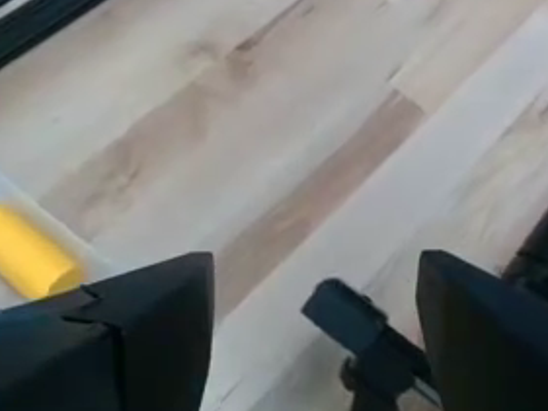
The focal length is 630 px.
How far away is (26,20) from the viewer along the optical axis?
42.4 centimetres

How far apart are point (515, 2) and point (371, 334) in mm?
337

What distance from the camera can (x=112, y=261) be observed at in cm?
36.8

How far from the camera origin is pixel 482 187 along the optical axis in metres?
0.41

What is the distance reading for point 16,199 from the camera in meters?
0.38

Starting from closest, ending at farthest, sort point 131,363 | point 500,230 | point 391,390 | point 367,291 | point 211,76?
point 131,363 < point 391,390 < point 367,291 < point 500,230 < point 211,76

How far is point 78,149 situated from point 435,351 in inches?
13.35

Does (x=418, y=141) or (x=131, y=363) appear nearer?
(x=131, y=363)

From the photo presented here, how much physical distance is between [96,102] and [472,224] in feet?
0.84

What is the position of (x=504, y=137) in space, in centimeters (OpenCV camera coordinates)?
(15.7, -4.7, 43.4)

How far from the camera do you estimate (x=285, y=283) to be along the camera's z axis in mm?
372

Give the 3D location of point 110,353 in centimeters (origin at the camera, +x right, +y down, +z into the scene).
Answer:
(-1.7, 1.5, 6.4)

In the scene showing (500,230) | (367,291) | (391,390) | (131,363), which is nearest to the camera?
(131,363)

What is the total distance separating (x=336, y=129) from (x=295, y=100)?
0.04 m

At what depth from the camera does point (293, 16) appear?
18.21 inches

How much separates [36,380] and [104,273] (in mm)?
327

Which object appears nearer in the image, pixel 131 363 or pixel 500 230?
pixel 131 363

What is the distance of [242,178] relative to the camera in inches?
15.75

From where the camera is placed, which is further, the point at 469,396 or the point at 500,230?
the point at 500,230

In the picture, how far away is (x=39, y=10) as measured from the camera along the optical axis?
0.43 metres

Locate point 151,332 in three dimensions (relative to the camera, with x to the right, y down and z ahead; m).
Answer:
(-0.015, 0.015, 0.075)

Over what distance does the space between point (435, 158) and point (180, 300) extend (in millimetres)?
357

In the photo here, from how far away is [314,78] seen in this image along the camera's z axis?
439 mm
